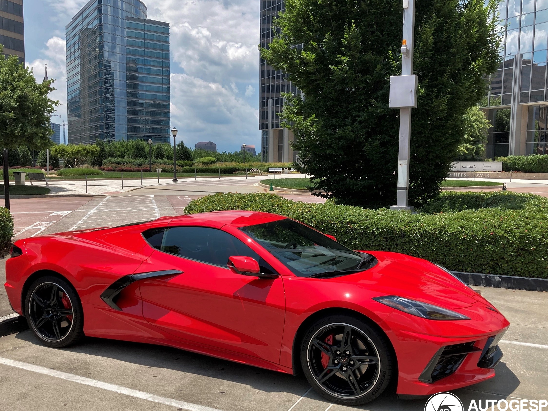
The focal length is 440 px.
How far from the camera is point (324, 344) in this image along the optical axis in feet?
10.8

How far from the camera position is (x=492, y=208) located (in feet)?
26.9

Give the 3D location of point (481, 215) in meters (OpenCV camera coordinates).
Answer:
(3.32, 0.15, 7.16)

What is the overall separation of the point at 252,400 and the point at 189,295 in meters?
0.99

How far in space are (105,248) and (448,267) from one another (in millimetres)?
5059

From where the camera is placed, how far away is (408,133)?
8.65m

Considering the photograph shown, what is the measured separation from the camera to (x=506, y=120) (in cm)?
5524

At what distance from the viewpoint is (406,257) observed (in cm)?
458

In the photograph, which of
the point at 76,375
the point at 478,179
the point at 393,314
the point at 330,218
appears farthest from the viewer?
the point at 478,179

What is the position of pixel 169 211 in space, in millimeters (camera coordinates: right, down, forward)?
(-3818, 215, 16047)

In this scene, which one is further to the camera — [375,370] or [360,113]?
[360,113]

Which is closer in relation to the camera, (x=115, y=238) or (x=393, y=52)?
(x=115, y=238)

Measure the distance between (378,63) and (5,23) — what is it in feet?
243

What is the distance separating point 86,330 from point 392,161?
7.41 m

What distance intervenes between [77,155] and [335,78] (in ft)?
165

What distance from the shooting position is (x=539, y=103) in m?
50.4

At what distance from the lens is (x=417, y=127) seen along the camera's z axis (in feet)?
31.1

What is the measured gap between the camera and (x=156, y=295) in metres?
3.90

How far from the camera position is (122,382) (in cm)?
366

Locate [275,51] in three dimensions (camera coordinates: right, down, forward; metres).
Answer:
(0.03, -3.70, 10.56)

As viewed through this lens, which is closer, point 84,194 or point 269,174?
point 84,194

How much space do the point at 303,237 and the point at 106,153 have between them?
202 ft

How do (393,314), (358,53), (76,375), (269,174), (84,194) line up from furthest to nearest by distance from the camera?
1. (269,174)
2. (84,194)
3. (358,53)
4. (76,375)
5. (393,314)
